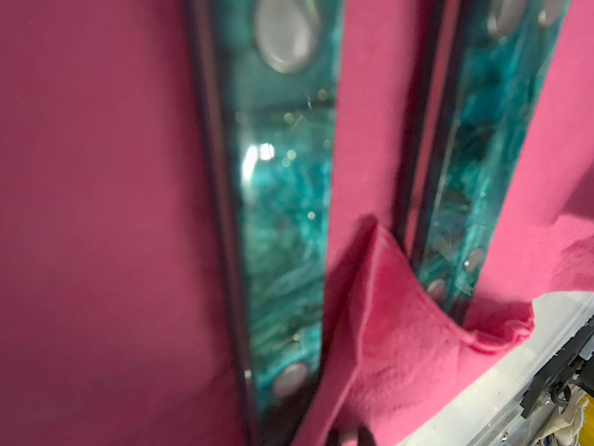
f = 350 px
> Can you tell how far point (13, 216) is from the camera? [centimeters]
~3.4 centimeters
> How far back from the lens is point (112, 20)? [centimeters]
~3.3 centimeters
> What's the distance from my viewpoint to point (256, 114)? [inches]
~1.4 inches
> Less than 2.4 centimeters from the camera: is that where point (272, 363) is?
No
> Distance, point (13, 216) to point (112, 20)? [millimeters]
~17 millimeters
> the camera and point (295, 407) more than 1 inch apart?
Yes
